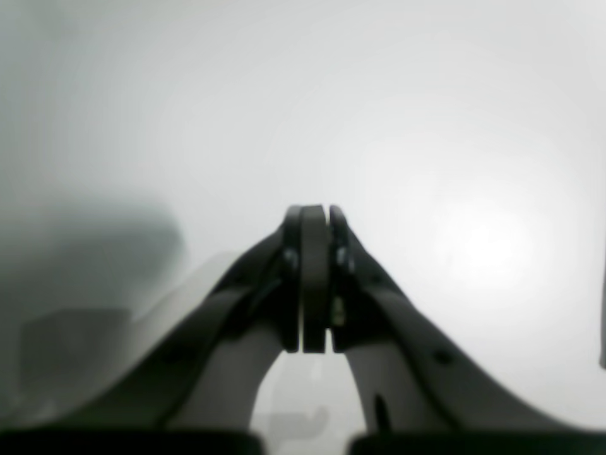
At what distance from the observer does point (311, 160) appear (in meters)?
0.19

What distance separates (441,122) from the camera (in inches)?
7.56

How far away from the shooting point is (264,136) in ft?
0.62

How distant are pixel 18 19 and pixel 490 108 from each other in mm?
262

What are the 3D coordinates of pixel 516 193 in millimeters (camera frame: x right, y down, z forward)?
(121, -19, 192)

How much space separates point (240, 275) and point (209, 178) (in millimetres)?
112

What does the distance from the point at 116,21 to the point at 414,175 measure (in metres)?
0.18

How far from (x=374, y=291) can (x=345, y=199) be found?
0.11m

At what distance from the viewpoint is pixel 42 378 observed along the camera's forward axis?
0.18 m

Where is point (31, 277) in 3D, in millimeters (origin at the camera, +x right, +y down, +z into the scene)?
(-142, 26, 181)

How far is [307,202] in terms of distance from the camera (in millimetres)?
187

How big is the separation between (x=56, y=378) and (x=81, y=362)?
0.01m

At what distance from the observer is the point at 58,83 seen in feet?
0.60

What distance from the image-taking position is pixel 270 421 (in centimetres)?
18.1

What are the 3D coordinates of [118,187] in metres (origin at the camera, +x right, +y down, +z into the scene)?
(-0.098, -0.021, 0.184)

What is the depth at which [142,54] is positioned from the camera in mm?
187

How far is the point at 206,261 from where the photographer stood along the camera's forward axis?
0.603ft

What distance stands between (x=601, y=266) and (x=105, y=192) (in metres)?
0.28
